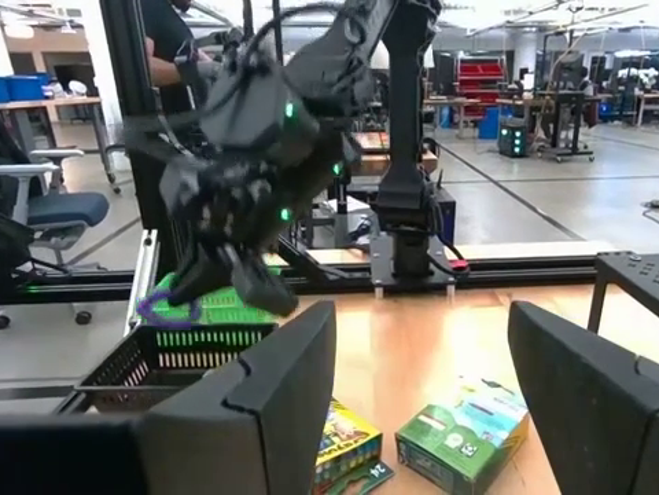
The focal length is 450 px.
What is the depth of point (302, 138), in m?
0.316
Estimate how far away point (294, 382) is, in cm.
7.1
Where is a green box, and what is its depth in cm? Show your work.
Position in the image: (460, 440)
Edge pixels: (429, 405), (505, 462)
Apparent size = sqrt((505 - 429)^2 + (462 - 405)^2) = 95 px
True size ≈ 7.5 cm
Distance from the camera = focal length * true size / apparent size = 450 * 7.5 / 95 = 35.5 cm
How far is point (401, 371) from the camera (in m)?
0.485
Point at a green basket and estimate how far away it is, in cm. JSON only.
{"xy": [225, 310], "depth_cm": 50.8}
